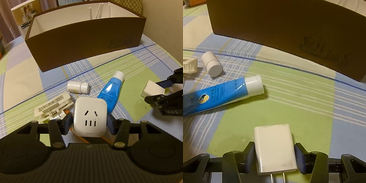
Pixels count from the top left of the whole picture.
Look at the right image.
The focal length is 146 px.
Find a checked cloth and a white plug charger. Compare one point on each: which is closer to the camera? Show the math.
Checked cloth: at (314, 97), depth ≈ 19.3 cm
White plug charger: at (275, 149), depth ≈ 12.0 cm
Comparison: 12.0 < 19.3
Answer: white plug charger
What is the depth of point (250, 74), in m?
0.205
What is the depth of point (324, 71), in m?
0.216
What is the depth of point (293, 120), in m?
0.174
